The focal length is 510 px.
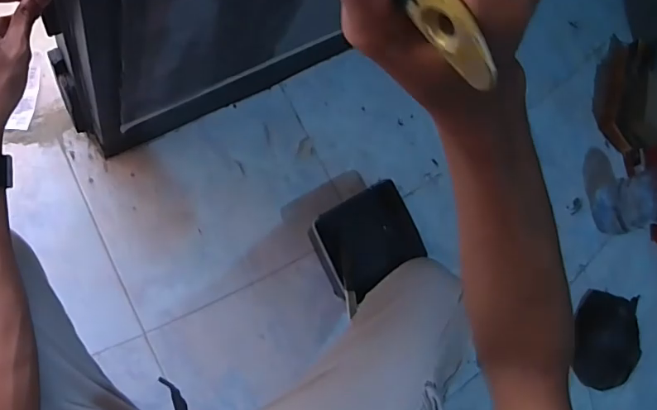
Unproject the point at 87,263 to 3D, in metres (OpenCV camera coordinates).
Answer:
(-0.366, 0.101, 0.735)

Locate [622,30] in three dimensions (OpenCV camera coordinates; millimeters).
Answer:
(943, -432, 1314)

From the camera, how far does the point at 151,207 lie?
2.554 feet

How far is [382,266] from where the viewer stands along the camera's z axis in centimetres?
91.9

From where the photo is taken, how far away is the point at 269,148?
2.834 feet

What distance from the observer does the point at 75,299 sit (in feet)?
2.374

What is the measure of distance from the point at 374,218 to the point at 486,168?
0.632m

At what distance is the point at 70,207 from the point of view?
2.417 ft

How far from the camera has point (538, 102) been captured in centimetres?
111.0

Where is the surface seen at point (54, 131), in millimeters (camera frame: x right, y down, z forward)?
(-442, -113, 739)

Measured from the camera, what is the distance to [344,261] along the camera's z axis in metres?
0.854

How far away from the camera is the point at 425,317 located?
2.083 ft

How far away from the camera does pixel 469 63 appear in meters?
0.152
